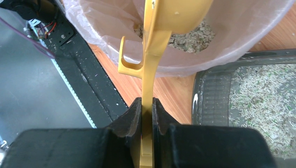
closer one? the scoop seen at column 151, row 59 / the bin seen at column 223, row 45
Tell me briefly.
Pretty sure it's the scoop.
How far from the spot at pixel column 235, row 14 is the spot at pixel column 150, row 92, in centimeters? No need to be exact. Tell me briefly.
Straight line: 24 centimetres.
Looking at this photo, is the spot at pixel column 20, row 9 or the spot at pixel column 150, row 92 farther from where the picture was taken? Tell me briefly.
I'd go with the spot at pixel column 20, row 9.
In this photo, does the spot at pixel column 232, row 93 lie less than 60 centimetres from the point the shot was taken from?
Yep.
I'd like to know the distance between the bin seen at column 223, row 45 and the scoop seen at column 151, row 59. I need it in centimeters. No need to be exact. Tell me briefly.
It comes to 10 centimetres.
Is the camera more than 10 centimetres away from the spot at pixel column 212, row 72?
Yep.
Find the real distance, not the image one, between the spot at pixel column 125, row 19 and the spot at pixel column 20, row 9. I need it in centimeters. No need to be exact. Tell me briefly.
Estimated: 27 centimetres.
